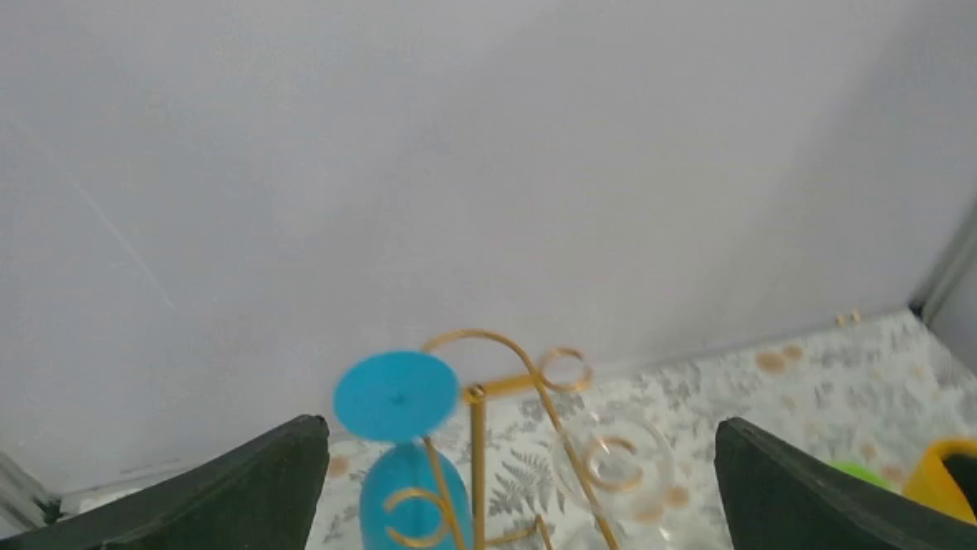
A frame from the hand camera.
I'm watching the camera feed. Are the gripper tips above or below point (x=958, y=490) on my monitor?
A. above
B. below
A
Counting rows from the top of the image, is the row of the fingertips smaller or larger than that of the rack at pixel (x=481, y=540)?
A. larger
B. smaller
B
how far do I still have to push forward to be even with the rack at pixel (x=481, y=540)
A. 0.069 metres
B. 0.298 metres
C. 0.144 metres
C
